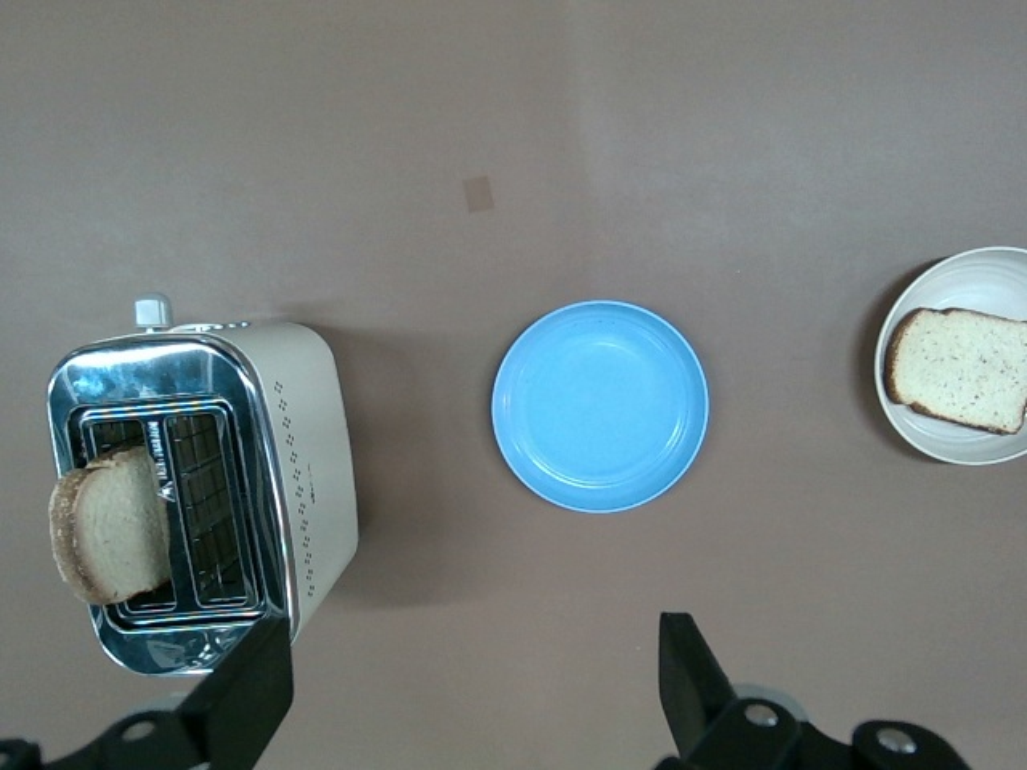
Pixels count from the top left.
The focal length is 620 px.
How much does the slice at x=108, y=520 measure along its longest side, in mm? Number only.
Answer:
97
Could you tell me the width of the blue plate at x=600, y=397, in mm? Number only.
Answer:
198
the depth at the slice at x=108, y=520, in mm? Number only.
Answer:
405
